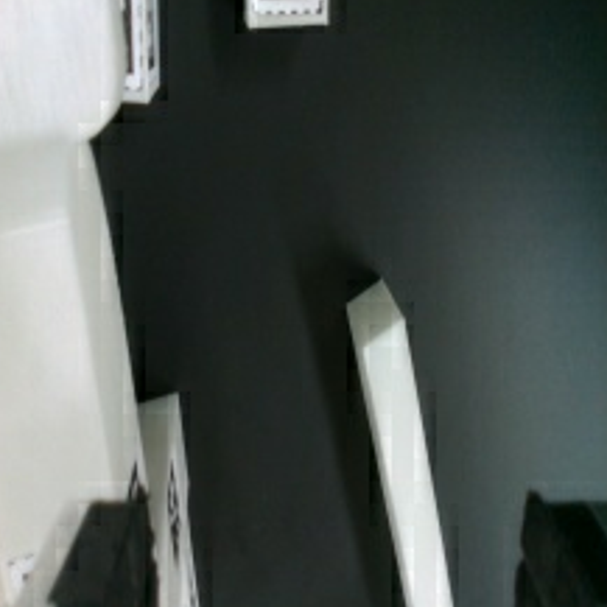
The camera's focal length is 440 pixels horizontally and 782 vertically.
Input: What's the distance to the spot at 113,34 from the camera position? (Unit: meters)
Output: 0.107 m.
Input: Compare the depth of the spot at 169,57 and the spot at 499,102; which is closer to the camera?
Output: Pretty sure it's the spot at 169,57.
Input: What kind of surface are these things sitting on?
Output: They are on a plain, dark, nearly black surface.
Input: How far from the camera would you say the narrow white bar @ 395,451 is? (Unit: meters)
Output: Close to 0.214 m.
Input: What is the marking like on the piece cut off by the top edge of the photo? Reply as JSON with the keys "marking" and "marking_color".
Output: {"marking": "a dotted or dashed line", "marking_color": "dark"}
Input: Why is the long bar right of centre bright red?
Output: It isn't red; it's white.
